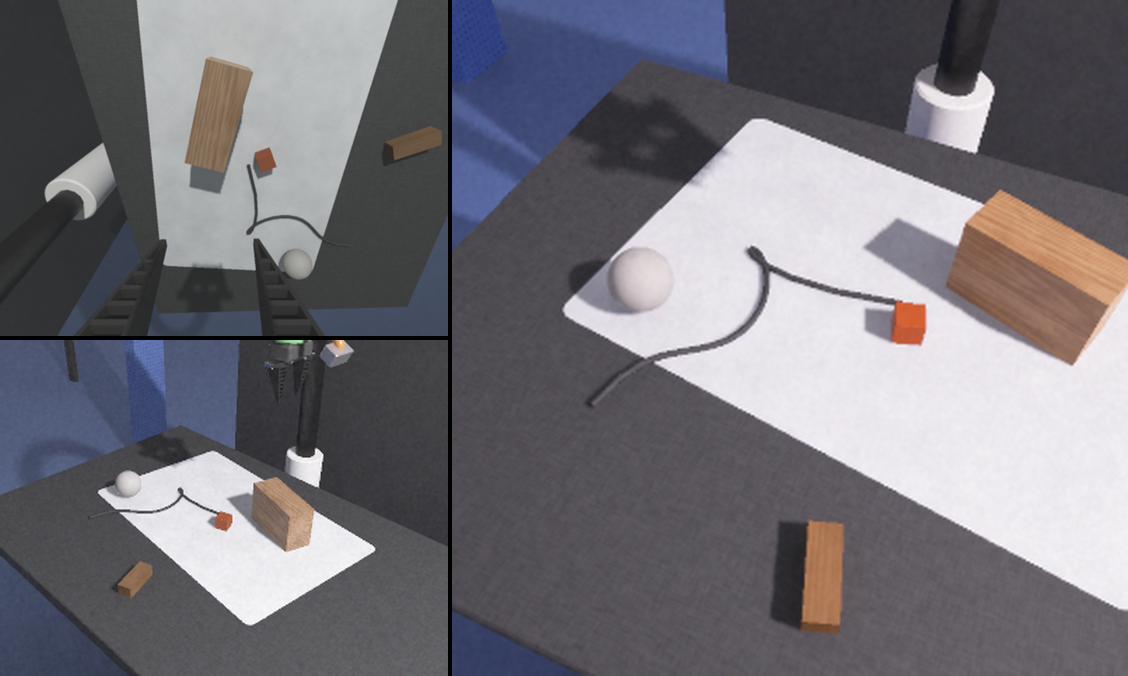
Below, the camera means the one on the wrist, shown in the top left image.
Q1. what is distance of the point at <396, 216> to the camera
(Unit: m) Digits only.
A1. 0.452

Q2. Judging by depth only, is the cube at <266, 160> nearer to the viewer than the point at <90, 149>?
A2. yes

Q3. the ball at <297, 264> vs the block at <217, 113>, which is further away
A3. ball

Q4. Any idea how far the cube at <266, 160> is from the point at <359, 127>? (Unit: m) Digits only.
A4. 0.158

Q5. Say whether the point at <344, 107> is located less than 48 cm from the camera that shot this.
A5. yes

